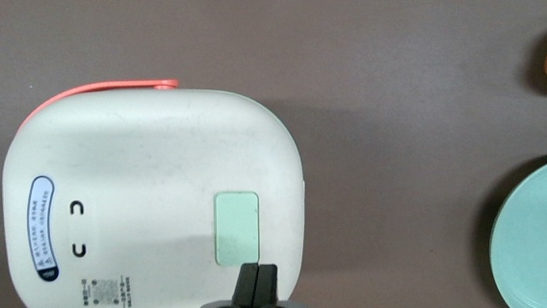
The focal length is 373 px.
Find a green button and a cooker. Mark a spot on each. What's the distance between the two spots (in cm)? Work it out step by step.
Green button: at (237, 227), depth ≈ 21.7 cm
Cooker: at (152, 215), depth ≈ 21.6 cm
Offset across the image ≈ 5.0 cm
Depth offset = 21.7 - 21.6 = 0.1 cm
Straight-line distance = √(offset across the image² + depth offset²) = √(5.0² + 0.1²) = 5.0 cm
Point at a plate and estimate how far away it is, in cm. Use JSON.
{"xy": [546, 247], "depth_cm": 39.1}
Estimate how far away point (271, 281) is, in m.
0.13
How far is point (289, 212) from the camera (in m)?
0.22
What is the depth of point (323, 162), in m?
0.40
